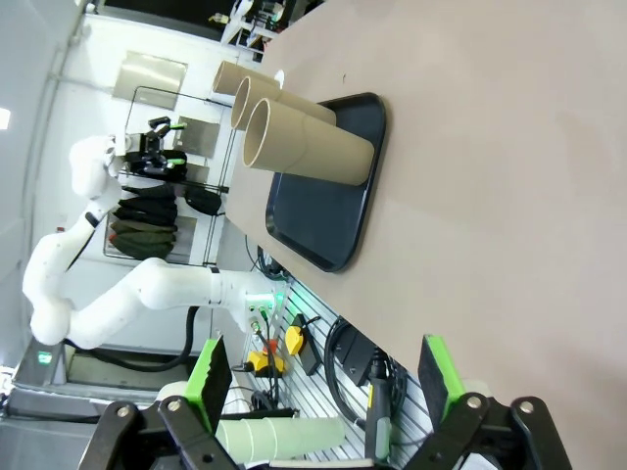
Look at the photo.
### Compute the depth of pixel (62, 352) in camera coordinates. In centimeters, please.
Approx. 363.6 centimeters.

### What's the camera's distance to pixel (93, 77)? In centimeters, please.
Approx. 326.5 centimeters.

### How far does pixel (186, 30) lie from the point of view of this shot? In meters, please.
Approx. 3.627 meters.

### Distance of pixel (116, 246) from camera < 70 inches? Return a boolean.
False

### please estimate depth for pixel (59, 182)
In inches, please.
Approx. 134.6 inches.

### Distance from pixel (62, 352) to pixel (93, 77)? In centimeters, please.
Approx. 344.6 centimeters.

